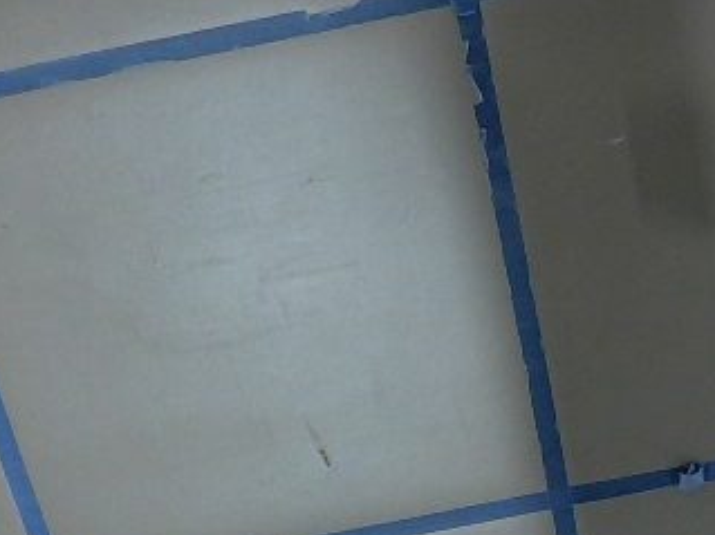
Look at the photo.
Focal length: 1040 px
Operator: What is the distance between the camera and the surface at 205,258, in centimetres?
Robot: Somewhere near 45.5 centimetres.
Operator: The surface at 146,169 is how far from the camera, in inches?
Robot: Around 17.4 inches.
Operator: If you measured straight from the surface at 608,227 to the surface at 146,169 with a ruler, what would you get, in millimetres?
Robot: They're about 197 millimetres apart.
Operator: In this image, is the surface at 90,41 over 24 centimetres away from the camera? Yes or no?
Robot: yes
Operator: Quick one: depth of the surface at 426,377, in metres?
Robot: The surface at 426,377 sits about 0.469 metres away.
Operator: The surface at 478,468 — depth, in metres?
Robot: About 0.484 metres.
